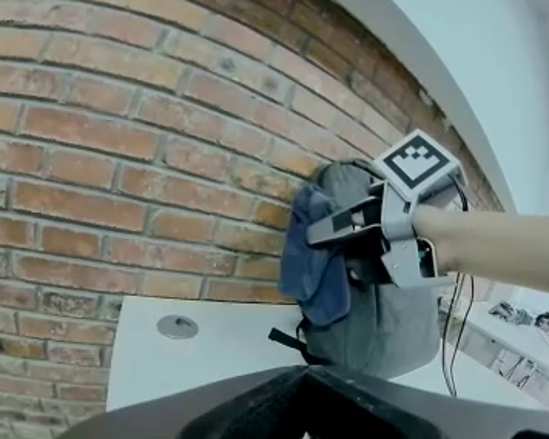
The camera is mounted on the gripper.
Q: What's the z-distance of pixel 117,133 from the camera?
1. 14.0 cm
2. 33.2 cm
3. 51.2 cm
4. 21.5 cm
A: 2.
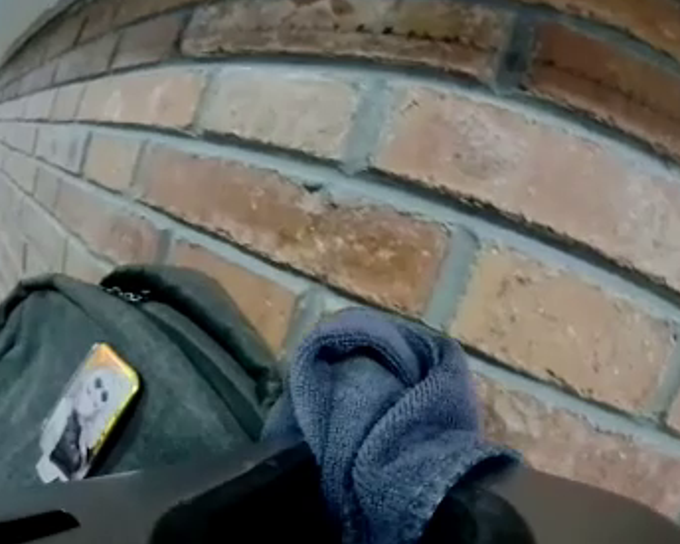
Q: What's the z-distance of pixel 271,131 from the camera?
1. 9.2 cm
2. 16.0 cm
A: 2.
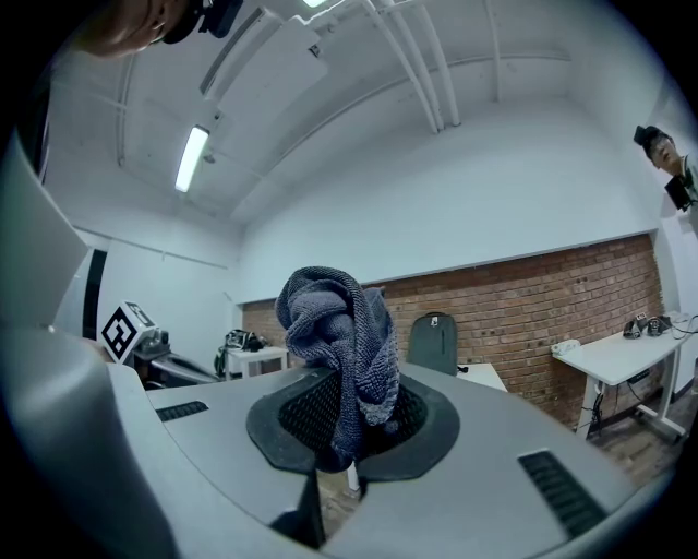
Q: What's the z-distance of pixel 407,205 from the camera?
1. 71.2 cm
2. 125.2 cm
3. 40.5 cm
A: 2.
